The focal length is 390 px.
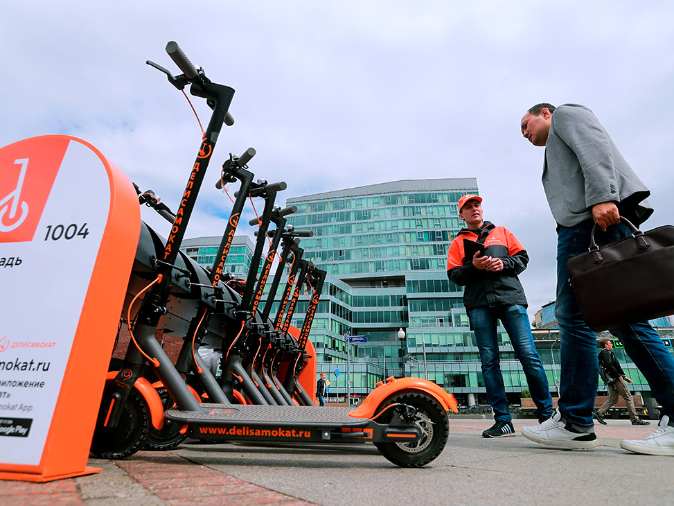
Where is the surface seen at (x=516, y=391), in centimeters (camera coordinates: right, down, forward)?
(1932, 1500, 4212)

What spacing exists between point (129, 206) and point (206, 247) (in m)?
64.8

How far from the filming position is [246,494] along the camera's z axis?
1.31m

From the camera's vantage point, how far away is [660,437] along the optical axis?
2.18 m

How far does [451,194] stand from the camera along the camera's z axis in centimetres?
5943

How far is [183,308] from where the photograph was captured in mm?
3613

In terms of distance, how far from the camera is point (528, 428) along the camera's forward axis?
2818mm

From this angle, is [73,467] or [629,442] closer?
[73,467]

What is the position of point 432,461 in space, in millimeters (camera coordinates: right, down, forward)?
(513, 1121, 2088)

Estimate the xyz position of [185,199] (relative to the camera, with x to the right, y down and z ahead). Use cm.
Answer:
(-104, -36, 260)

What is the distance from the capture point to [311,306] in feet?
24.7

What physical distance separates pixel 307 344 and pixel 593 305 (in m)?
5.99

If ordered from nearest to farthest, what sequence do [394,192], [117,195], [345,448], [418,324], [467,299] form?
[117,195]
[345,448]
[467,299]
[418,324]
[394,192]

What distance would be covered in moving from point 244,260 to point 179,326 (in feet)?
183

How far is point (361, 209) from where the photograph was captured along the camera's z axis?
61.5m

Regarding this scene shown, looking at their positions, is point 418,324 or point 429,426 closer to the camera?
point 429,426

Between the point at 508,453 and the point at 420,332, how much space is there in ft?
150

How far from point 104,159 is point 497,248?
11.1ft

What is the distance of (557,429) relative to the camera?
261 centimetres

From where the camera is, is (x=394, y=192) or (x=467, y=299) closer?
(x=467, y=299)

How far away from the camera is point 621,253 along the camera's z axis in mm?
2221

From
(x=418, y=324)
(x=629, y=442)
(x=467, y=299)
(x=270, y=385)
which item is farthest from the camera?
(x=418, y=324)

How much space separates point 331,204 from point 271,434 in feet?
203
